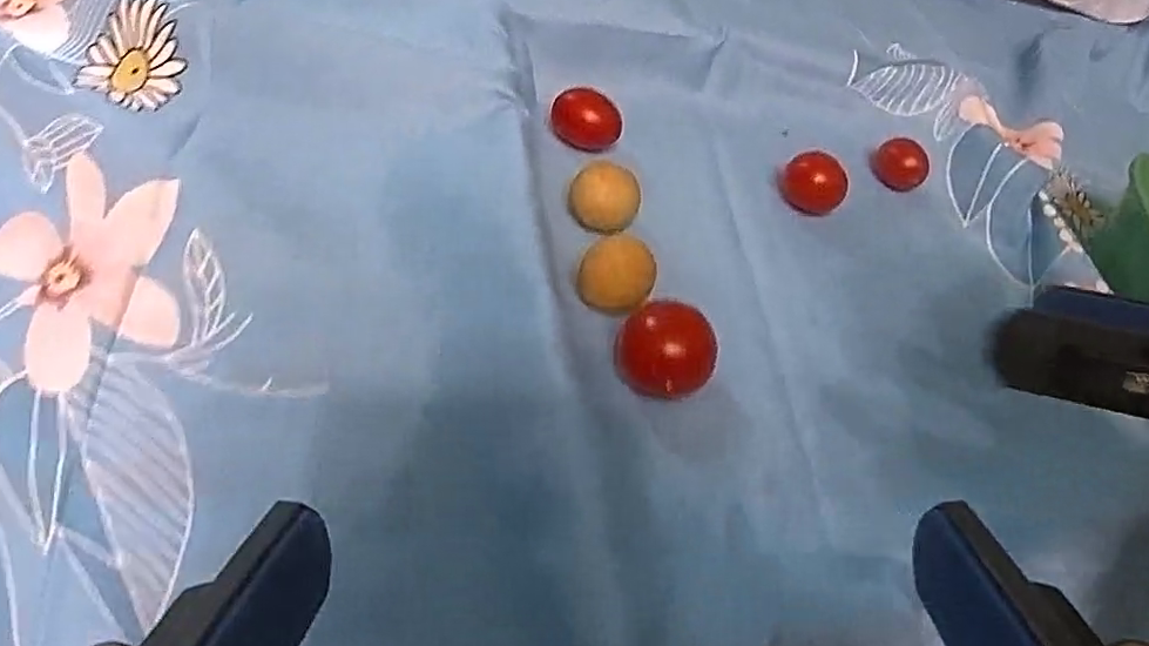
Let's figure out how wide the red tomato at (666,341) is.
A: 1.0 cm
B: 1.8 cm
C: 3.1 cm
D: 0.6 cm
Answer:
C
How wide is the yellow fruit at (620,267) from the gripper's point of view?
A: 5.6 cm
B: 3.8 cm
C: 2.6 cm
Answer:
C
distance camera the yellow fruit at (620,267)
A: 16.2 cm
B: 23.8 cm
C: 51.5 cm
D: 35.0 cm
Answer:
B
